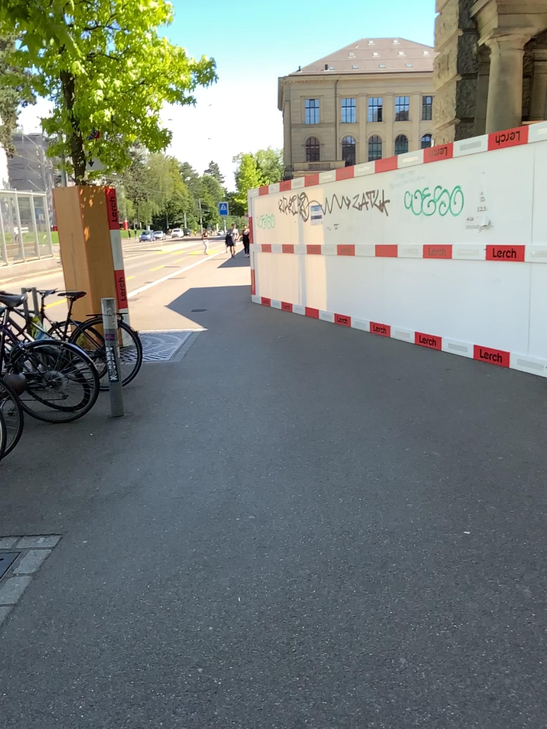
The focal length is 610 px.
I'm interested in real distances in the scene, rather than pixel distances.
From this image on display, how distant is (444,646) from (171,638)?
3.17 ft

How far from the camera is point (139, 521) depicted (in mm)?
3109

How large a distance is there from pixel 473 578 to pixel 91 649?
58.7 inches

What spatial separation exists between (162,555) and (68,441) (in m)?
1.81

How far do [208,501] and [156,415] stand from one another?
162cm

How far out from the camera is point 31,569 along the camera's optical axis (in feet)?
8.93

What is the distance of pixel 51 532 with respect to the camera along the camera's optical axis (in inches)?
120

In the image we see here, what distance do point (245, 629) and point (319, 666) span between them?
33cm

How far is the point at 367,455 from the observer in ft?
12.4

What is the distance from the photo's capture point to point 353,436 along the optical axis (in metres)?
4.14

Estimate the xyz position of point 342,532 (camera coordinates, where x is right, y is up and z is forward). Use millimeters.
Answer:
(318, -804, 2871)

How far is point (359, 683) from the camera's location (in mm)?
1936

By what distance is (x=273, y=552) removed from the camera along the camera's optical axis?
2730mm

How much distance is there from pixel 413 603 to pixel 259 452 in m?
1.77

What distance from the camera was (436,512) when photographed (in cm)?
301

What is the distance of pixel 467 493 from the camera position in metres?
3.21

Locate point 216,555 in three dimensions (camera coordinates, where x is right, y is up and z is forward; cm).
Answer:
(-26, -87, 274)

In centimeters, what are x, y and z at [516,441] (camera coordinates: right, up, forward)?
(154, -51, 389)
